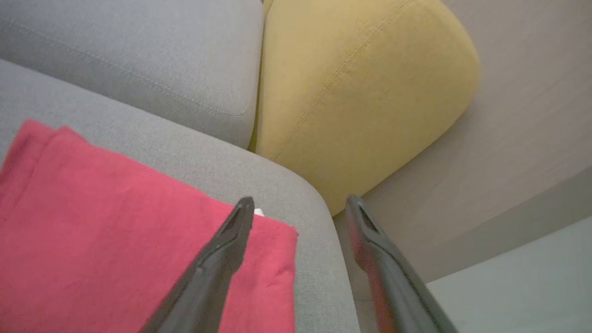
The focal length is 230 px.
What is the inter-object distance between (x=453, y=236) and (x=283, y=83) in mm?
463

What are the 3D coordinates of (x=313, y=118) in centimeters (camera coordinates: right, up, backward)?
(3.2, 12.7, -43.1)

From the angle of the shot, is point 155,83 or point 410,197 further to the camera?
point 410,197

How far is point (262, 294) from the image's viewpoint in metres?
0.177

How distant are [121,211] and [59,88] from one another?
0.760ft

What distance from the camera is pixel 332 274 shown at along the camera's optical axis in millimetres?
307

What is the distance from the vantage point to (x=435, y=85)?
37.8 centimetres

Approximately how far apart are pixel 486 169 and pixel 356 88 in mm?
272

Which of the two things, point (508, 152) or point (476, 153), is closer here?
point (508, 152)

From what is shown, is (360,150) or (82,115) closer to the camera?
(82,115)

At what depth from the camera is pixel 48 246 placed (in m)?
0.110

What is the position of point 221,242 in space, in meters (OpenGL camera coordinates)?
(-0.028, -0.021, -0.084)

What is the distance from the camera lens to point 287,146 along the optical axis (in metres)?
0.481

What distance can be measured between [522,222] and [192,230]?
20.25 inches

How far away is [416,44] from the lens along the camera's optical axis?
338mm

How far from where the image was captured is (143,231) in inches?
5.43

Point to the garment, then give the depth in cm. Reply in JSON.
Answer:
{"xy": [115, 221], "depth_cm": 13.0}

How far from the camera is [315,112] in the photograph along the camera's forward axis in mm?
424
